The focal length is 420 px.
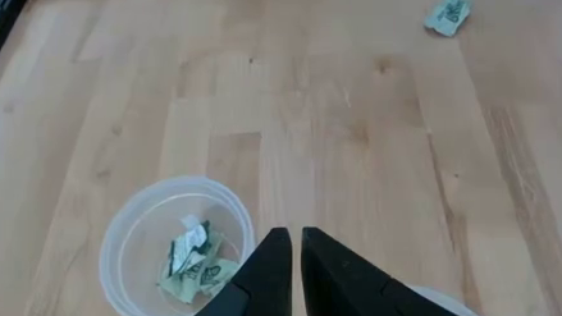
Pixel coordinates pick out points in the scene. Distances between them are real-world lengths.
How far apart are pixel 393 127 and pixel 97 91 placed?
0.310m

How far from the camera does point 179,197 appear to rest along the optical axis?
0.995 ft

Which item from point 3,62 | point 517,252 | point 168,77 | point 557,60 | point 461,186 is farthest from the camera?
point 3,62

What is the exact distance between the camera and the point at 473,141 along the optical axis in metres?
0.340

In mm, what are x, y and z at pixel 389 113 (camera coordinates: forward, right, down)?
(368, 93, -39)

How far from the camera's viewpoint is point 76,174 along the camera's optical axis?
1.252 feet

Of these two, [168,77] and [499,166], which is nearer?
[499,166]

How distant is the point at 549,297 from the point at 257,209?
0.669 ft

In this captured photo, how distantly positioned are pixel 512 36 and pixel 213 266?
338 millimetres

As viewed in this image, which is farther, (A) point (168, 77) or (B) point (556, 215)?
(A) point (168, 77)

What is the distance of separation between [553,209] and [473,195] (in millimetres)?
52

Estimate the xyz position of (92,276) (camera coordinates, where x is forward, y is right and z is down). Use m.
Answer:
(0.321, -0.152, 0.096)

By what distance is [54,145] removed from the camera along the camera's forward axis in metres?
0.406

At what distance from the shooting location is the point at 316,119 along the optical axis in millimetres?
376

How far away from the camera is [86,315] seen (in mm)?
302

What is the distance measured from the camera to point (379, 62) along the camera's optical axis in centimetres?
40.2

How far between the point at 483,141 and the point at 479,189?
0.045 m

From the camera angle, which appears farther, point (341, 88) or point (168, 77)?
point (168, 77)

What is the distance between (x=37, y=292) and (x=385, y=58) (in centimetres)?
37.0

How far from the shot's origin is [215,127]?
0.388 meters

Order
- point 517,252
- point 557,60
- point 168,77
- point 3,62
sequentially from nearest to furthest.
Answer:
point 517,252, point 557,60, point 168,77, point 3,62

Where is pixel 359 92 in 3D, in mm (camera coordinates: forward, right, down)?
(386, 70, -59)

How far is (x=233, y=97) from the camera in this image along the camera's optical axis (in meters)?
0.406
